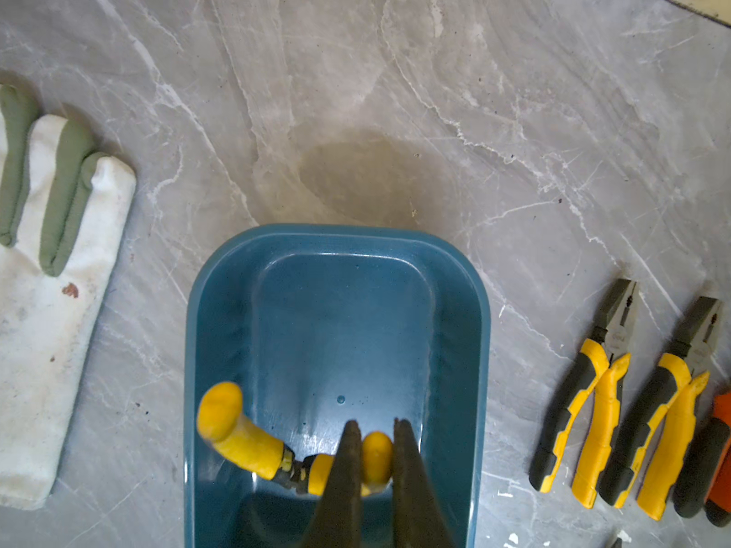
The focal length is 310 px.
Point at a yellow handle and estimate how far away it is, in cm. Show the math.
Location: (606, 404)
Edges: (583, 504), (618, 358)
Size in pixels = sqrt((618 - 583)^2 + (504 - 358)^2) = 150 px
True size ≈ 11.6 cm
Depth = focal length * true size / size in pixels = 310 * 11.6 / 150 = 24.0 cm
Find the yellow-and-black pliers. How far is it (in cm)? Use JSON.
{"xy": [601, 364], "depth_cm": 23.4}
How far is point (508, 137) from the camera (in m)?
0.23
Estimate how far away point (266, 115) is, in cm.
21.5
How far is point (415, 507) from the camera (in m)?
0.06
